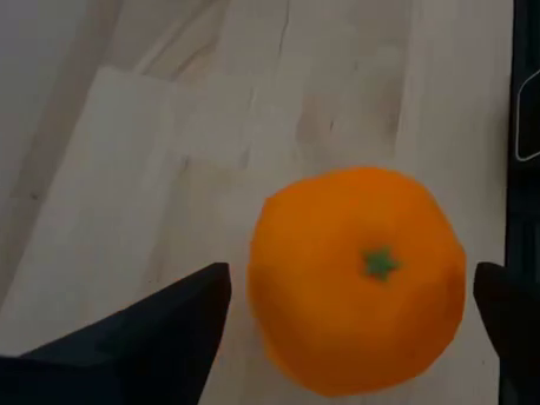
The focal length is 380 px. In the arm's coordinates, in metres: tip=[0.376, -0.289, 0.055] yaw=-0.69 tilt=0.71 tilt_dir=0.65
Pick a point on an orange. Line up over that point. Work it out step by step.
Orange: at (356, 277)
Going straight down, the gripper lands at: (358, 281)
Gap right in the picture ≈ -0.001 m
Gap up in the picture ≈ 0.001 m
Picture right, in the arm's axes = (cos(yaw), sin(yaw)) = (cos(-0.69), sin(-0.69)) = (0.771, -0.637)
Picture up, in the arm's axes = (-sin(yaw), cos(yaw)) = (0.637, 0.771)
Move = gap right × picture right + gap up × picture up = -0.001 × (0.771, -0.637) + 0.001 × (0.637, 0.771) = (0.000, 0.001) m
New position = tip + move = (0.376, -0.289) + (0.000, 0.001) = (0.376, -0.288) m
Distance to move = √(0.000² + 0.001²) = 0.001 m
Lined up before moving (within 0.02 m)? 0.001 < 0.02, so yes
